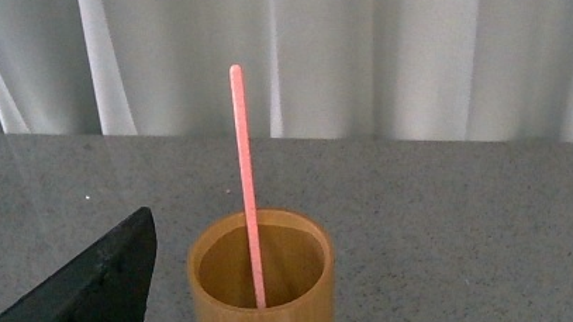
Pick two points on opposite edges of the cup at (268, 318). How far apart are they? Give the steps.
Physical size: about 7.5 cm
Endpoints: (196, 318), (332, 318)
Size in pixels = 332 - 196 = 136 px
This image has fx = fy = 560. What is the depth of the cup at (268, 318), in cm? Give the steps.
Distance from the camera = focal length * physical size / size in pixels = 560 * 7.5 / 136 = 30.9 cm
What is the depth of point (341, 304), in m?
0.439
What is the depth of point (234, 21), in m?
0.619
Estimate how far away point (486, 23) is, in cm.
56.0
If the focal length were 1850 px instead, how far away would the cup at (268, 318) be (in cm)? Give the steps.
Distance from the camera = focal length * physical size / size in pixels = 1850 * 7.5 / 136 = 102.0 cm
